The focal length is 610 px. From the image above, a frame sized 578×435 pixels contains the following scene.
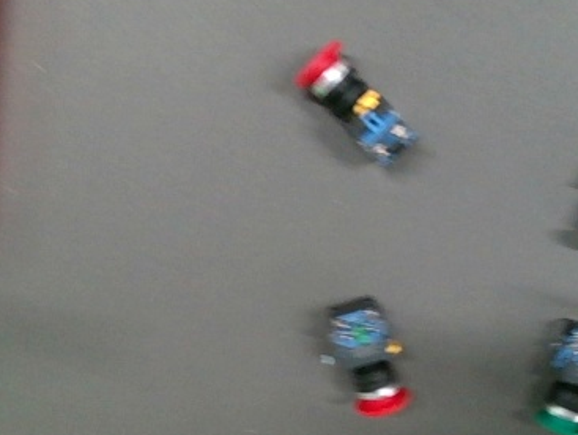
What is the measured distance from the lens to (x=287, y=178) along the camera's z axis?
0.420 meters

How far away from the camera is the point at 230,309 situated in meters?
0.438

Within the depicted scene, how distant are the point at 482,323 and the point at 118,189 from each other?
274 mm

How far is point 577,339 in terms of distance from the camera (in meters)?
0.406

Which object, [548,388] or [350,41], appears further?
[548,388]

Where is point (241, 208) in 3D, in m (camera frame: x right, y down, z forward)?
(-0.033, -0.005, 0.425)

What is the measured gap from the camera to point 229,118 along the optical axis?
0.415 metres

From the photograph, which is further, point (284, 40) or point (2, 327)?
point (2, 327)

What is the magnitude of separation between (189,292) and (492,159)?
229mm

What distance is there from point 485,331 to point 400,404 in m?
0.081

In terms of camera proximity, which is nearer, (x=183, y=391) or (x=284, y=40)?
(x=284, y=40)

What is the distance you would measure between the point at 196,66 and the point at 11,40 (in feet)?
0.400

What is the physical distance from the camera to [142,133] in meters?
0.418

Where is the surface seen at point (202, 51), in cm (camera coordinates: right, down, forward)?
(-5.6, -10.8, 40.8)

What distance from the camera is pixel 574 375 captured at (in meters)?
0.405

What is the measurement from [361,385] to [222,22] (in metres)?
0.261

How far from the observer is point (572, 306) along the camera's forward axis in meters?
0.429

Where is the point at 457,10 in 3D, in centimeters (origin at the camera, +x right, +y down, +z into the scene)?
(10.8, -13.2, 39.8)

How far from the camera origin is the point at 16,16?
0.407 m

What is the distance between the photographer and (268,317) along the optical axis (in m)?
0.438

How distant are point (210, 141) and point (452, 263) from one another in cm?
18.8
